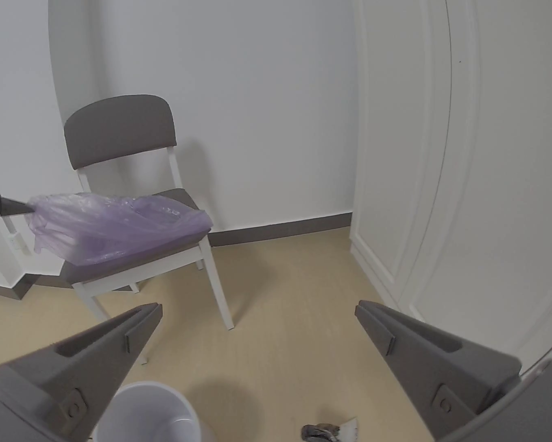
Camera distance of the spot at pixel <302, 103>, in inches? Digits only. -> 32.8
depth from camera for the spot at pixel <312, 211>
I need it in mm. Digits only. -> 1124
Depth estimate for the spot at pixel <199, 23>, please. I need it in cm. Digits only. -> 58.6
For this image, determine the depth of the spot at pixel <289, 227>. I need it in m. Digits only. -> 1.147
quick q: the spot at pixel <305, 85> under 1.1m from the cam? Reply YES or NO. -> YES.
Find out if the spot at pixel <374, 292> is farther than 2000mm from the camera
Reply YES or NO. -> NO.
